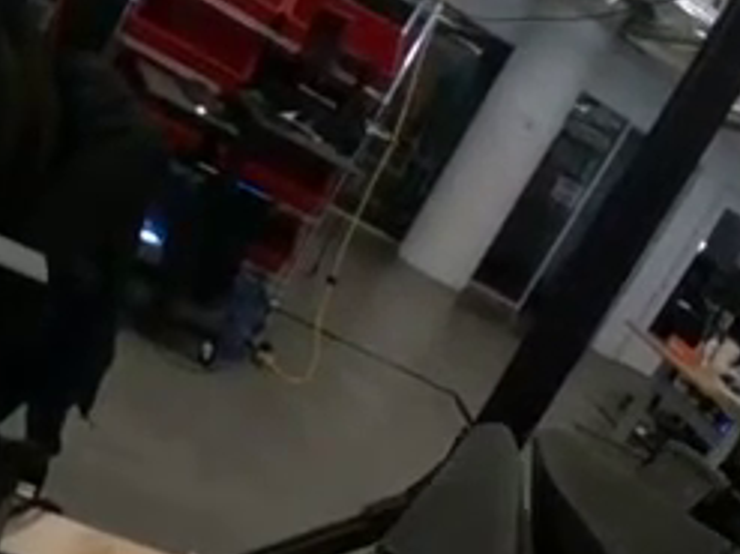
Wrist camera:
<question>How far is point (702, 220) beyond point (268, 31) as seen from the camera, in feet? Format: JSON</question>
<answer>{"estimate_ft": 3.4}</answer>
<question>How far is point (471, 97) beyond point (732, 4) as seen from the camera, in feet? Format: JSON</question>
<answer>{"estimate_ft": 15.5}</answer>
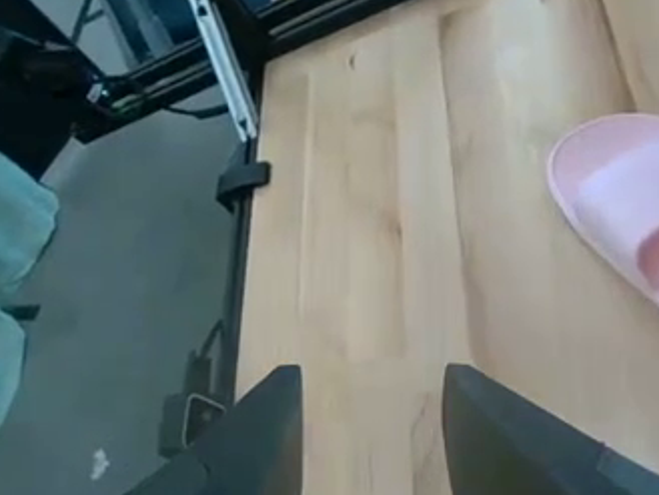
<question>How far is point (27, 187) beyond point (173, 373) as seen from the camera, in feet? Format: JSON</question>
<answer>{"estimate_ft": 2.2}</answer>
<question>How far is point (609, 87) beyond point (239, 475) as seen from the camera, in feet? Format: JSON</question>
<answer>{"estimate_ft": 1.4}</answer>
